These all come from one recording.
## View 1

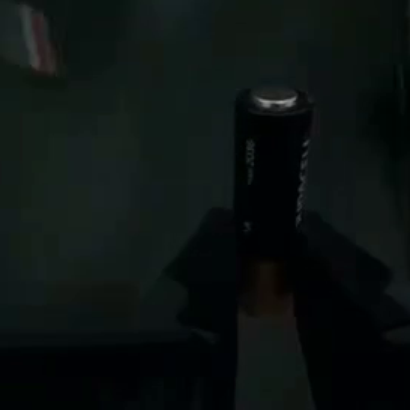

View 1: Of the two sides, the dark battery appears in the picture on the right.
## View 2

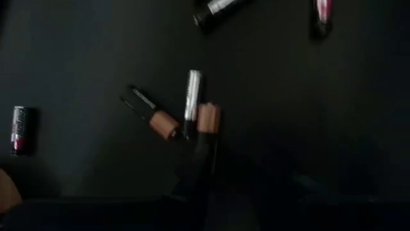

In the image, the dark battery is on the left.
